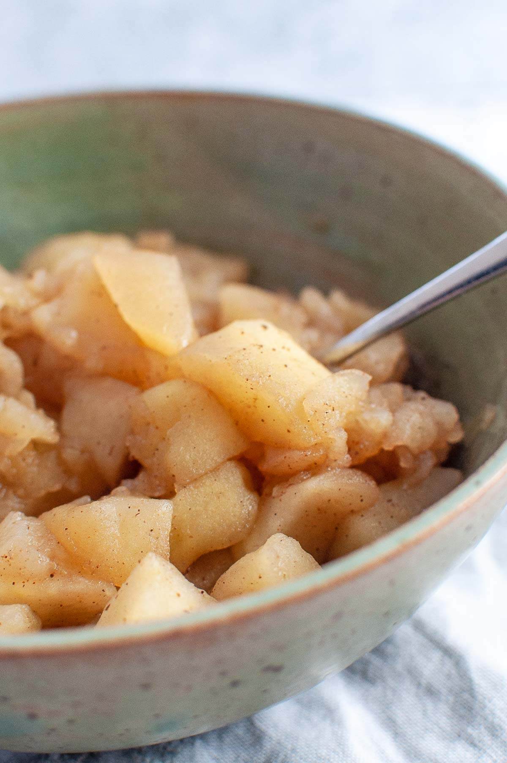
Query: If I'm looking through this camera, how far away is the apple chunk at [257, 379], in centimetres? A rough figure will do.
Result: That's 25 centimetres.
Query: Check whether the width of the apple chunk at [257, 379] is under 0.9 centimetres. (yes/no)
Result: no
